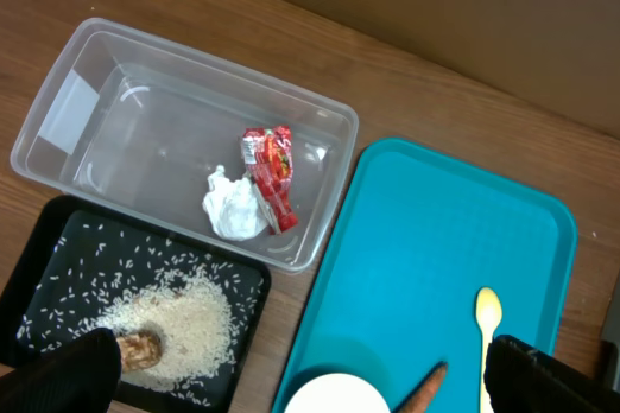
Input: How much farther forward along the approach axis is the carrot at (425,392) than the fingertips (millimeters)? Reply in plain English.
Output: It's 244 millimetres.
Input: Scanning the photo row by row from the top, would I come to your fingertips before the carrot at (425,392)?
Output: Yes.
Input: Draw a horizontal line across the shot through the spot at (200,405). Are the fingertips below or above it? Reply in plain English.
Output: The fingertips appear above the spot at (200,405) in the shot.
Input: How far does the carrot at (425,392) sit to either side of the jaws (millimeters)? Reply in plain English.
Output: That's 143 millimetres to the right.
